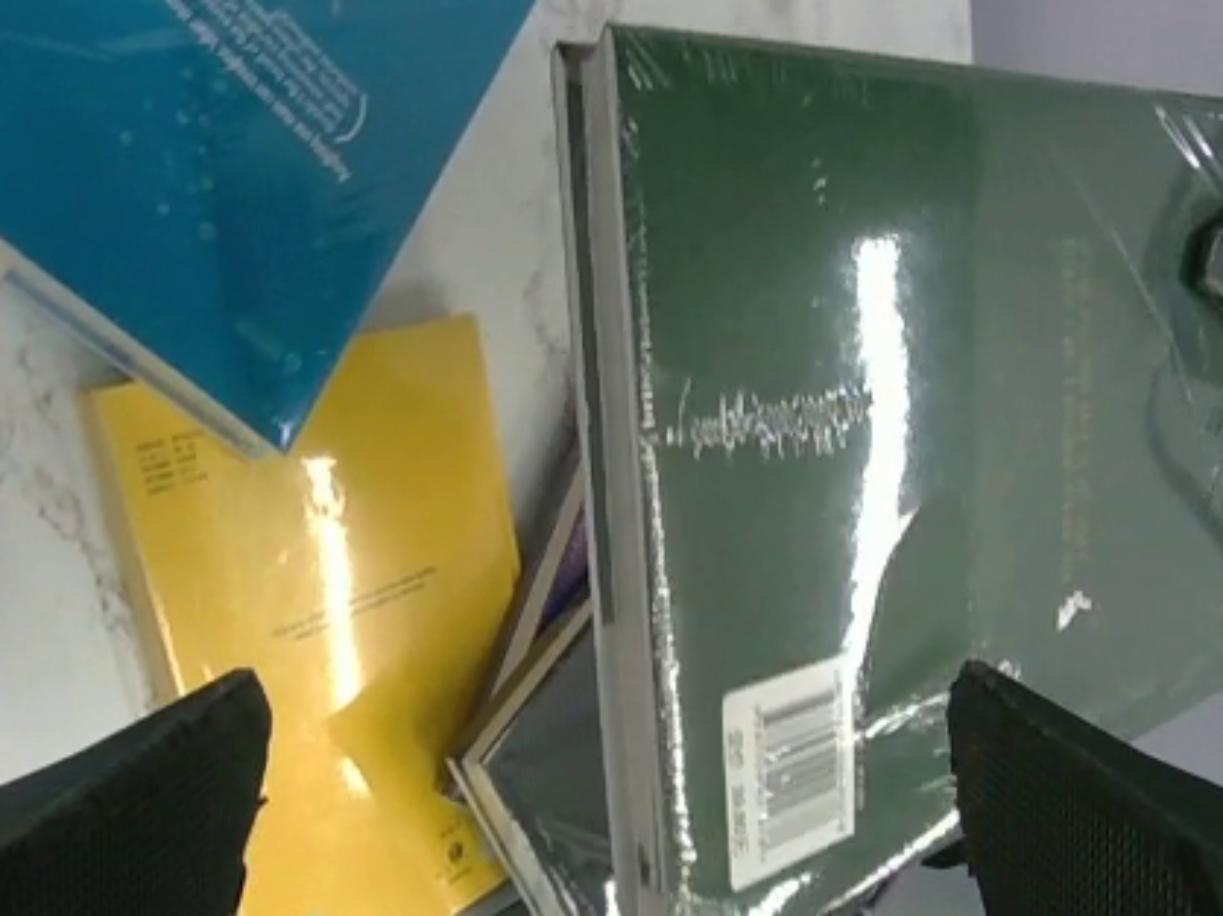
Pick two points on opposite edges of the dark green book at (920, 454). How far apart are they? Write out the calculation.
Physical size ≈ 14.4 cm
Edges: (920, 62), (920, 850)
Apparent size = 850 - 62 = 788 px
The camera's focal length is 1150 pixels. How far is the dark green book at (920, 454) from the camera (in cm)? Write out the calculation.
Depth = focal length · physical size / apparent size = 1150 · 14.4 / 788 = 21.0 cm
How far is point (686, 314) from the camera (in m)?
0.170
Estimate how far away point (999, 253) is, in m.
0.217
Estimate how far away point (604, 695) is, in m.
0.183
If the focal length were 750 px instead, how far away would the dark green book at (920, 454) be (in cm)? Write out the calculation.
Depth = focal length · physical size / apparent size = 750 · 14.4 / 788 = 13.7 cm
